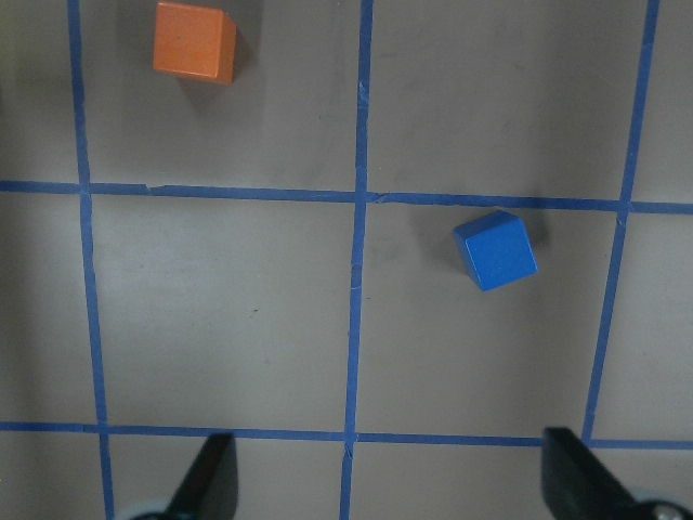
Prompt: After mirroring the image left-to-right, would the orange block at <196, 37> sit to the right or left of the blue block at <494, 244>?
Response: right

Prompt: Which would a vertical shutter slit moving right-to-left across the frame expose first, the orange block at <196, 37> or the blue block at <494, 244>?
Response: the blue block

